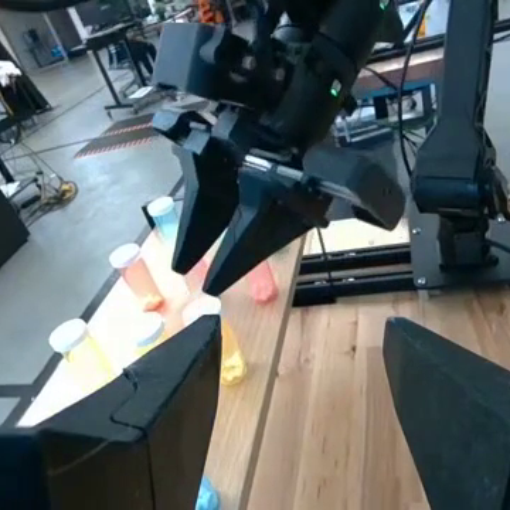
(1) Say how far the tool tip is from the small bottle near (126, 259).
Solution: About 0.301 meters from the small bottle near (126, 259).
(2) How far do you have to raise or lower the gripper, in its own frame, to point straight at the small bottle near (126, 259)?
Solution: Go 0.076 meters down.
